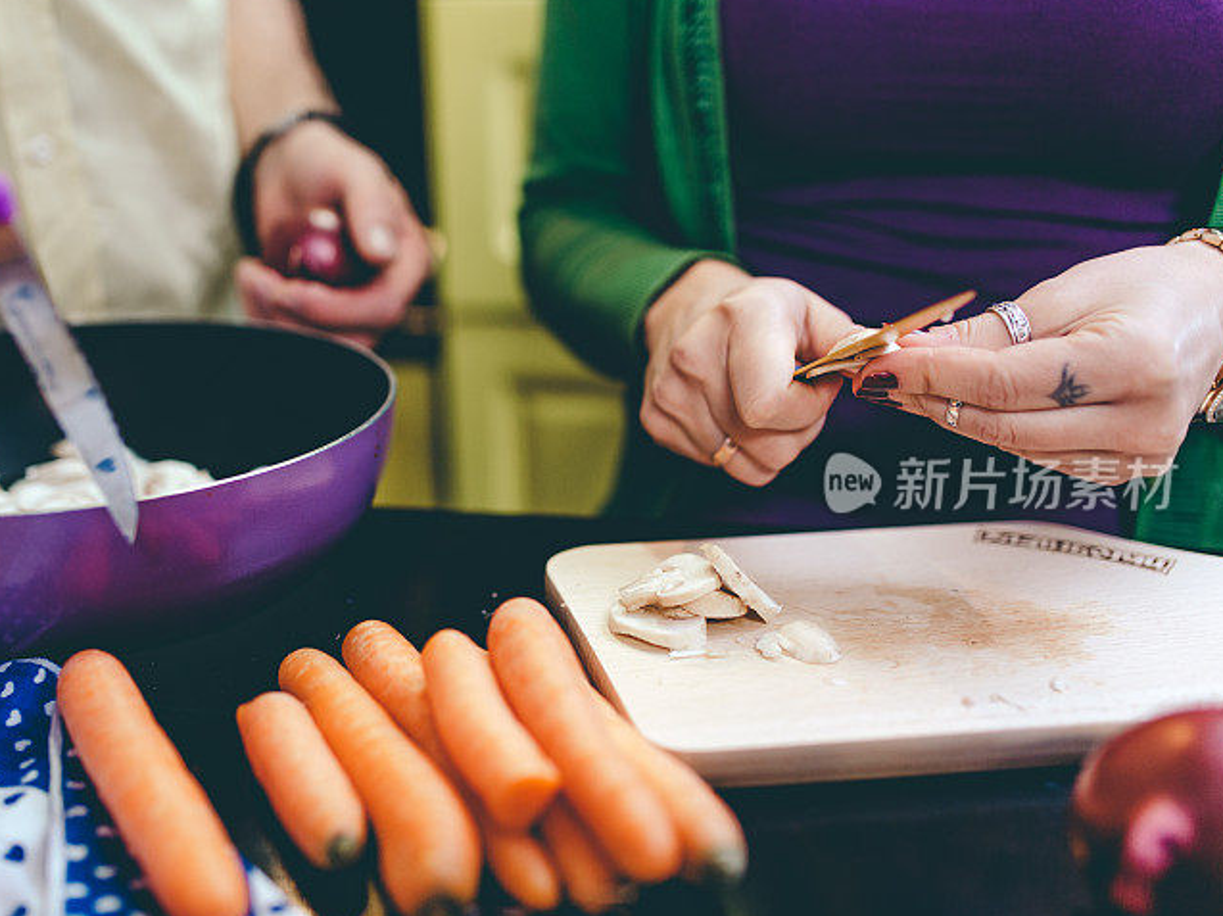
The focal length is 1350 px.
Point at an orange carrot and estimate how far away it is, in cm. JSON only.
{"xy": [580, 742], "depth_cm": 54.5}
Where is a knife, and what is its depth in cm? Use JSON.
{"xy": [884, 335], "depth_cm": 62.0}
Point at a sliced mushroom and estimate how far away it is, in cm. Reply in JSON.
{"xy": [659, 628], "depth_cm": 64.9}
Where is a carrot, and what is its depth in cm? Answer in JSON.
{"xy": [417, 719], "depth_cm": 60.1}
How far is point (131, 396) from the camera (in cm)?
84.1
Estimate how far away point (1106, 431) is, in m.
0.644
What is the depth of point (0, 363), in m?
0.825
